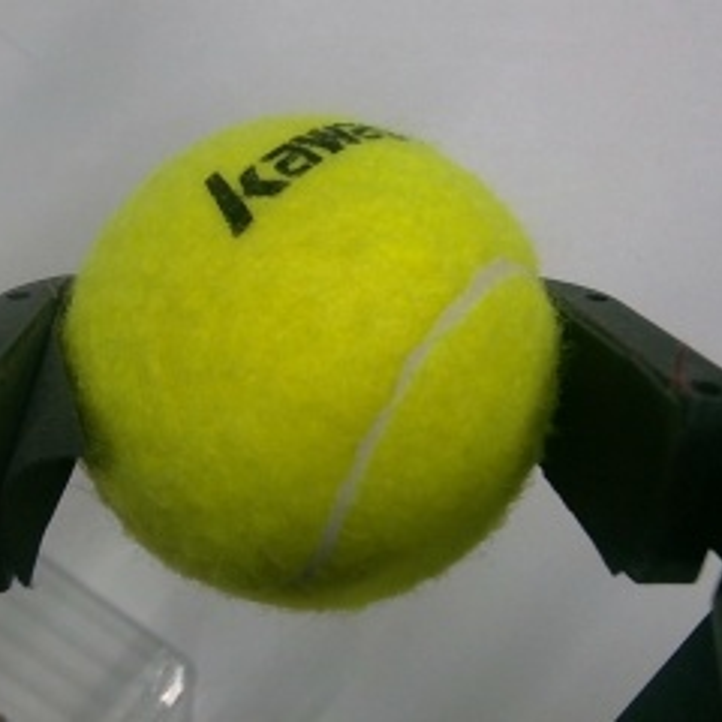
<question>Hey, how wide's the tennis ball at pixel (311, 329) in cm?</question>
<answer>About 5.8 centimetres</answer>
